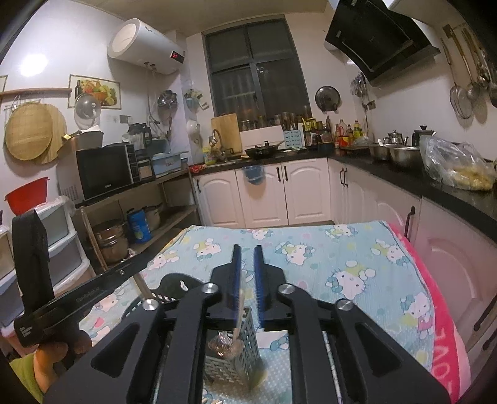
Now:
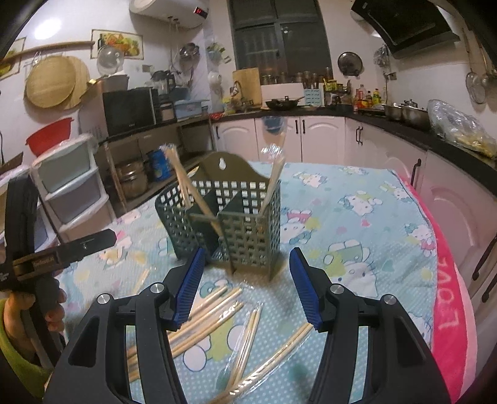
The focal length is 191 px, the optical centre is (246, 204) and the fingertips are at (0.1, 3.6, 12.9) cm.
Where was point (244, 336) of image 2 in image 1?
out of view
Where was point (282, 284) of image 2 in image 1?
[262, 396]
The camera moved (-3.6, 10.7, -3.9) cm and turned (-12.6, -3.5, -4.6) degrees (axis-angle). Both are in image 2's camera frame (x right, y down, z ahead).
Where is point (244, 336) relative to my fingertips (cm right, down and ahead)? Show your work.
Match in image 1: out of view, so can't triangulate
Depth: about 18.2 cm
Right of the camera: about -0.3 cm
Down from the camera: about 15.1 cm
Offset = (right, down, depth) - fingertips = (-0.3, 15.1, 18.2) - (0.1, 3.6, 12.9) = (-0.4, 11.5, 5.3) cm
Between the fingers? no
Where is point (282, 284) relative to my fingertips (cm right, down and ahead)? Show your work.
Match in image 1: (262, 396)
Lens distortion: too large to triangulate
Depth: about 24.3 cm
Right of the camera: about 4.8 cm
Down from the camera: about 11.0 cm
Offset = (right, down, depth) - fingertips = (4.8, 11.0, 24.3) - (0.1, 3.6, 12.9) = (4.7, 7.4, 11.4) cm
Between the fingers? no
